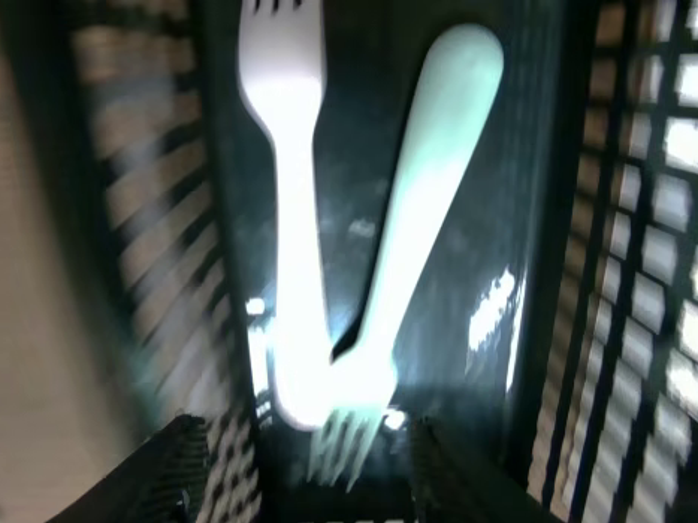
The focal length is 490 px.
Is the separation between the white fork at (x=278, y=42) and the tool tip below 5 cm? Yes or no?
No.

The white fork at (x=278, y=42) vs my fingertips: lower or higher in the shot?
Higher.

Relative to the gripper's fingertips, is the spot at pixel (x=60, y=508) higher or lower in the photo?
Lower.

